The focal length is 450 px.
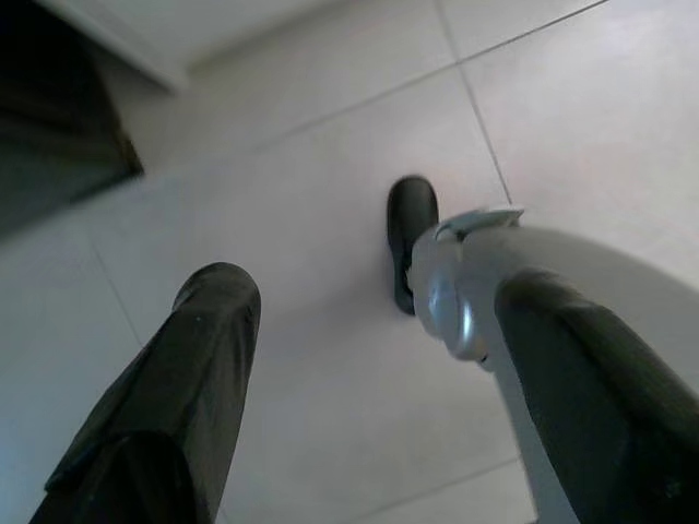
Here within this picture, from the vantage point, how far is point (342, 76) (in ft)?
1.903

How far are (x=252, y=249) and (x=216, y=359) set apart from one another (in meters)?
0.555

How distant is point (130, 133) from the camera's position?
592mm

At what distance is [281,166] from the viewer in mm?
595

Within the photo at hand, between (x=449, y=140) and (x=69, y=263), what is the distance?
553 mm

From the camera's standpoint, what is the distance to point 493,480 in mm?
659

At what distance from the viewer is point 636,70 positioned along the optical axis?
1.923 ft

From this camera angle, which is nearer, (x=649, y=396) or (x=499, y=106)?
(x=649, y=396)

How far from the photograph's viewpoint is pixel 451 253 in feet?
1.007

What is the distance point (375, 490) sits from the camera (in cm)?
66.5

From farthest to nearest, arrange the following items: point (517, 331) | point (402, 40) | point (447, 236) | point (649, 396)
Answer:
point (402, 40), point (447, 236), point (517, 331), point (649, 396)

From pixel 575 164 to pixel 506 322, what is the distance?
586mm

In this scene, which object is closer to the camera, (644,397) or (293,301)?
(644,397)

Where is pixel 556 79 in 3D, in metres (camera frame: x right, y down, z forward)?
(0.269, -0.241, 0.587)

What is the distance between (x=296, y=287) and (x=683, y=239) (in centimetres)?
54.5

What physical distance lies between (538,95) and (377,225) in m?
0.275

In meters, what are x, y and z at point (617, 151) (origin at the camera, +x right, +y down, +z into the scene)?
(0.358, -0.149, 0.599)

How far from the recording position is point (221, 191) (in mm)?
598

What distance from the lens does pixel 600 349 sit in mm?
69

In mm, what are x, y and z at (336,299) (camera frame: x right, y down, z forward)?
(-23, 54, 623)

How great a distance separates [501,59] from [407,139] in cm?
16.1

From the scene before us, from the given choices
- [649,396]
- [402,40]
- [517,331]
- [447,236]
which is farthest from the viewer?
[402,40]

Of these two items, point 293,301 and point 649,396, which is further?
point 293,301
